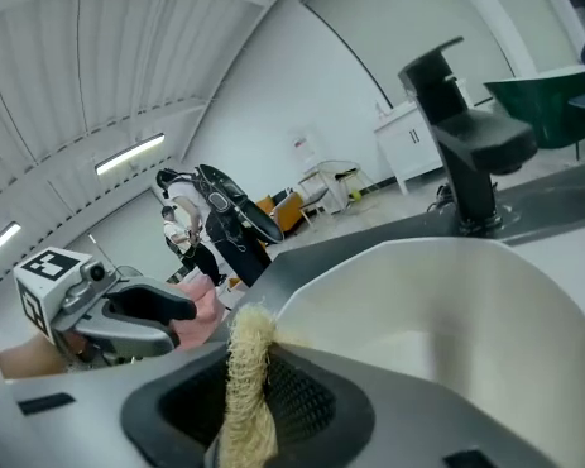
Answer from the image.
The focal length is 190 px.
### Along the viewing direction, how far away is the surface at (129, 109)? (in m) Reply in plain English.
The distance from the camera to the surface at (129, 109) is 1.81 m.

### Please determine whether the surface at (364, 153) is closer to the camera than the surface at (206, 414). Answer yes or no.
No

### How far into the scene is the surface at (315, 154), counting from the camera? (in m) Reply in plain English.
Judging by eye, the surface at (315, 154) is 2.79 m from the camera.

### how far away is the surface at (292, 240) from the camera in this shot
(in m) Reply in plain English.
From the lens, the surface at (292, 240) is about 3.00 m away.

